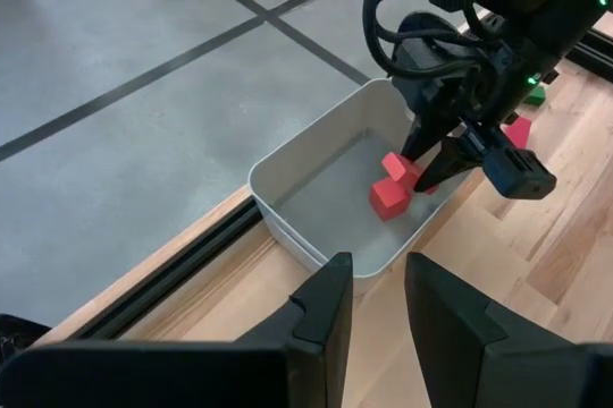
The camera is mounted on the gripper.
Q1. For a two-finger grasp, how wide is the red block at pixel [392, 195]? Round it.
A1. 0.04 meters

